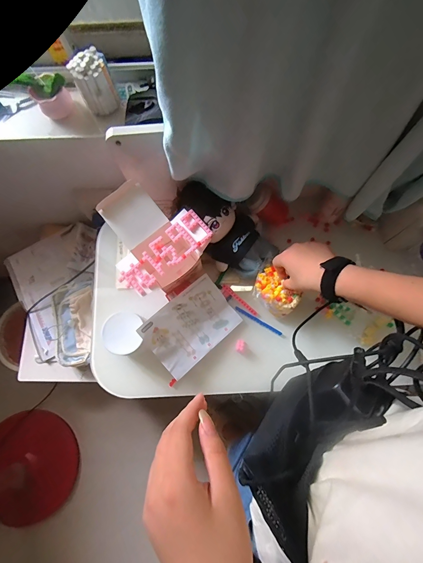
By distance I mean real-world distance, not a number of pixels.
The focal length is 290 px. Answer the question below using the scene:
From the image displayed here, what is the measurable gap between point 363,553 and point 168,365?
380mm

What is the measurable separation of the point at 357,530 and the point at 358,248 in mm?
515

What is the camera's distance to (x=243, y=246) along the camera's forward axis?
55.0 centimetres

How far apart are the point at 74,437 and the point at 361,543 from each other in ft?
4.310

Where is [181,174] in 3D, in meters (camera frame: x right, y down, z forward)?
(-0.048, -0.173, 0.470)

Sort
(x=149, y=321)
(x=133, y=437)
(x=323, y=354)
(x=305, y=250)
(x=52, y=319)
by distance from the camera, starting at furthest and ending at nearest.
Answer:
(x=133, y=437) → (x=52, y=319) → (x=323, y=354) → (x=149, y=321) → (x=305, y=250)

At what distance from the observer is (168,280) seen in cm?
60.7

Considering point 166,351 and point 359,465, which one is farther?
point 166,351

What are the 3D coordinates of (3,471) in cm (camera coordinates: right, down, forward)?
(-80.0, 73.1, 111.2)

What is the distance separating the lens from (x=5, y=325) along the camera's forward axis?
106.6 cm

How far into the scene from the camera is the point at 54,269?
0.798 meters

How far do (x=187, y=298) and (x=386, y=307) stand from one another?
0.317 m

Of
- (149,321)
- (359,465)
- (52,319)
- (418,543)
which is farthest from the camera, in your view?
(52,319)

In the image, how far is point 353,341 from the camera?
564 mm

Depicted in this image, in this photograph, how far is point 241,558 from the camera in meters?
0.193

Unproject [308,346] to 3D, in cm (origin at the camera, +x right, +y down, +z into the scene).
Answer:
(19.4, 13.1, 58.2)

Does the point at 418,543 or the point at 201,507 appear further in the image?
the point at 201,507

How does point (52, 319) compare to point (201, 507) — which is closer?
point (201, 507)

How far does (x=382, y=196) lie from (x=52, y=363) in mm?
831

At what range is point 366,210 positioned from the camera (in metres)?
0.553

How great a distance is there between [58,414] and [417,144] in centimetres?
145.3

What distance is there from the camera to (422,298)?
33.5 centimetres

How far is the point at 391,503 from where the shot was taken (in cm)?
19.2
